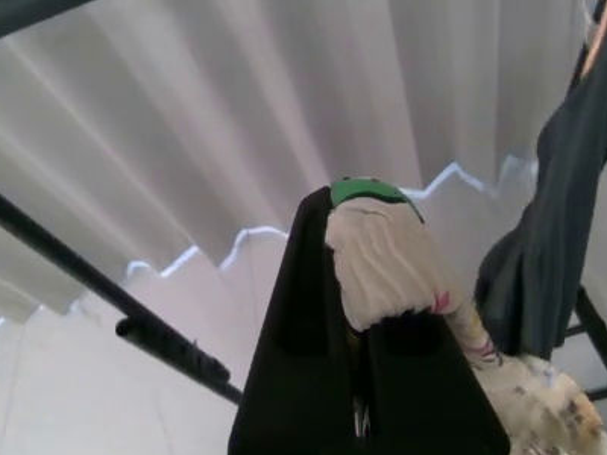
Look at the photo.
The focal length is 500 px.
Q1. From the camera's point of view, is the point at <428, 88> or the point at <327, 175> farther away?
A1. The point at <327, 175>.

Q2. how far away is the point at <342, 70> from the camera in this shot
A2. 3.5 ft.

Q3. Depth of the point at <181, 243> from the viewer?
A3. 5.0 ft.

Q4. Please report the distance between the lens and the point at <361, 134>.
A4. 4.1 ft.

